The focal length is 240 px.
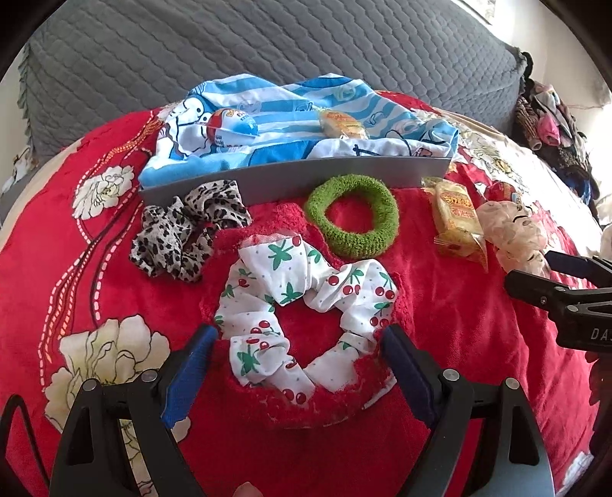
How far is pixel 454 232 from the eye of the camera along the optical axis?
147 millimetres

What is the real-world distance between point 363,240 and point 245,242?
7.3 centimetres

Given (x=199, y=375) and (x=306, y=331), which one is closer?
(x=199, y=375)

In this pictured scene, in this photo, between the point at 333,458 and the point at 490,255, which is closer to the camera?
the point at 333,458

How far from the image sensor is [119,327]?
119 millimetres

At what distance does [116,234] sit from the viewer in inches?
6.29

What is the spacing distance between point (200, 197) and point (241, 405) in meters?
0.13

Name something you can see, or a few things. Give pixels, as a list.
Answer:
- grey quilted cushion [268,50]
- pale wall [562,42]

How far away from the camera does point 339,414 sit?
8.8cm

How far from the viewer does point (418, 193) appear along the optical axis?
0.677 ft

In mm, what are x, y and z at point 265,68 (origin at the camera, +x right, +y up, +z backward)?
(-90, 472, -428)

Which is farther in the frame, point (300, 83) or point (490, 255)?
point (300, 83)

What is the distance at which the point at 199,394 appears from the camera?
101 millimetres

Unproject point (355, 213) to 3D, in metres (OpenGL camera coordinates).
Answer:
(0.042, 0.039, -0.182)

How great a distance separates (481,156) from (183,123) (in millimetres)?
443

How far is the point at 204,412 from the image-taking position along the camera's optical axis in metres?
0.10

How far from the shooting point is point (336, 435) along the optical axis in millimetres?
90

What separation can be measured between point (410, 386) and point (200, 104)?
0.37 meters
